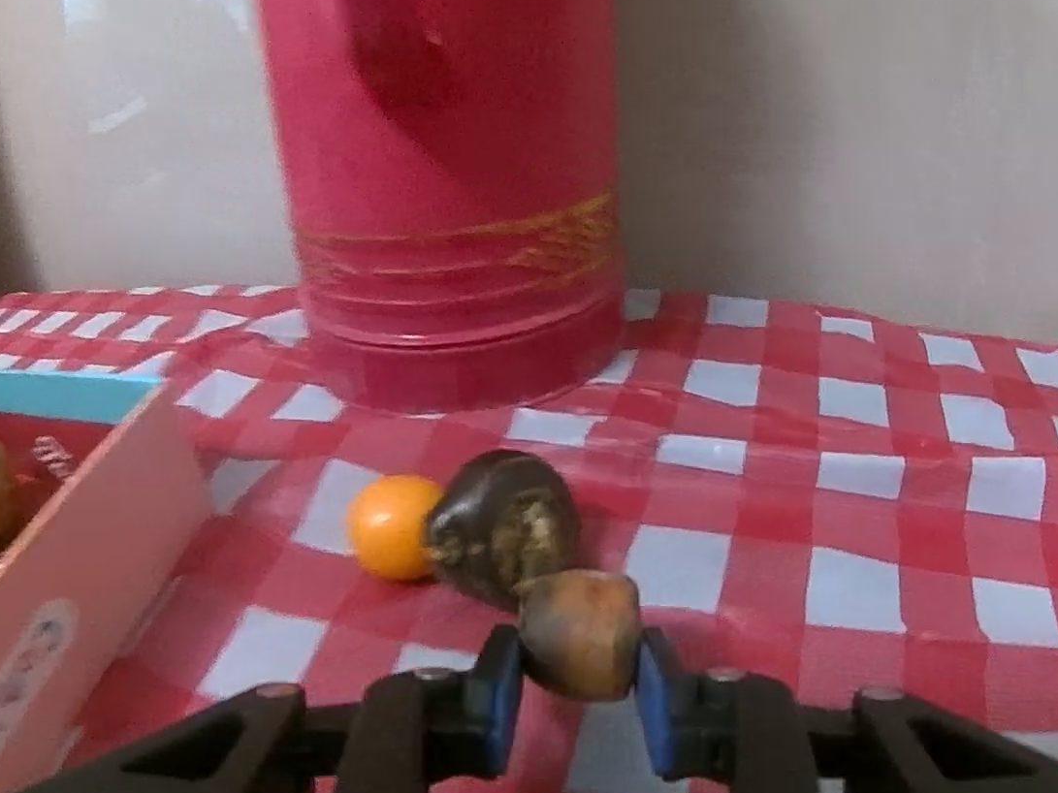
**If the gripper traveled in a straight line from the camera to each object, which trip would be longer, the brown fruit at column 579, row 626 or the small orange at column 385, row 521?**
The small orange.

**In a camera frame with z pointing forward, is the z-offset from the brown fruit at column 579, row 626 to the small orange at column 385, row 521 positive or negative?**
Positive.

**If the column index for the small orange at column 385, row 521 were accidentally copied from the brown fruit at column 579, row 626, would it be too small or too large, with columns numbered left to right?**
Too large.

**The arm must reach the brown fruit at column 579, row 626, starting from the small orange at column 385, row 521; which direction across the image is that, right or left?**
Right.

